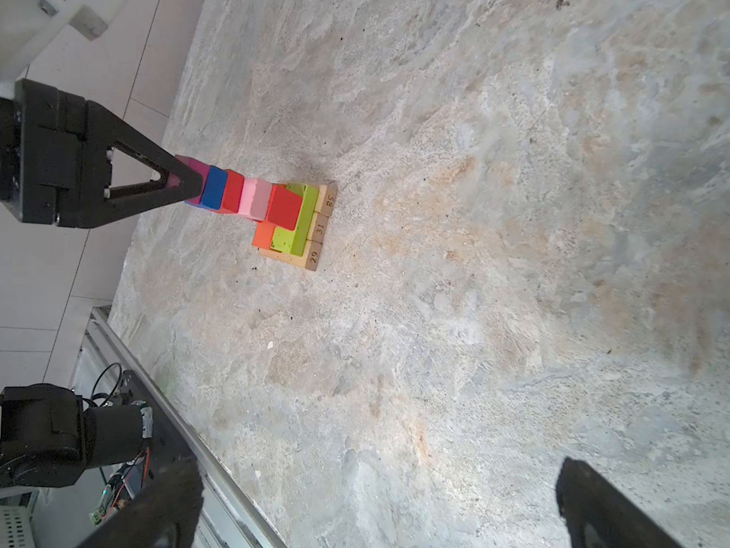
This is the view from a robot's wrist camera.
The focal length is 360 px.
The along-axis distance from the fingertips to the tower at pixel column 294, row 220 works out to 24.6 centimetres.
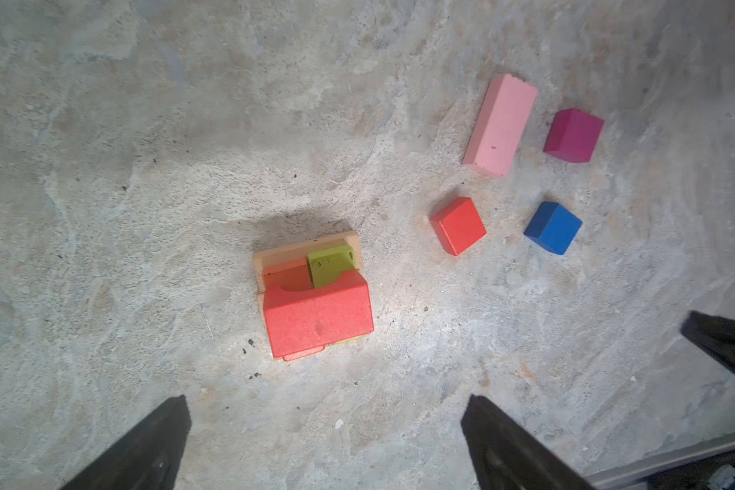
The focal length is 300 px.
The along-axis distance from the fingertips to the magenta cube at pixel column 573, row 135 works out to 16.7 centimetres.
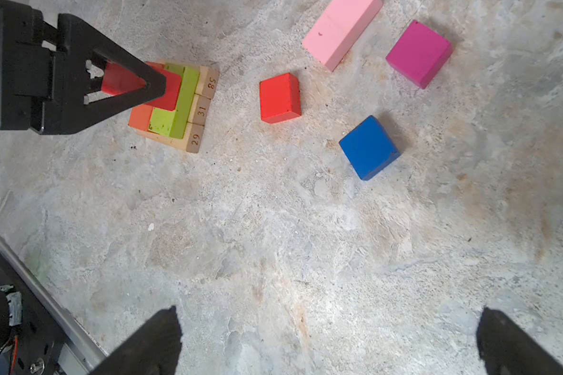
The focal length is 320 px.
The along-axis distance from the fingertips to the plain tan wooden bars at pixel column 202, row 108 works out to 21.5 centimetres.
